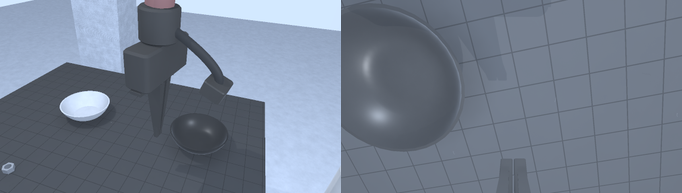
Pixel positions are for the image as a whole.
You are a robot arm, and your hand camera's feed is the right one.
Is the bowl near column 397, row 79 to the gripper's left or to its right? left
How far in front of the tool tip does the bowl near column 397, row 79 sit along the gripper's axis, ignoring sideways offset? 8.2 centimeters
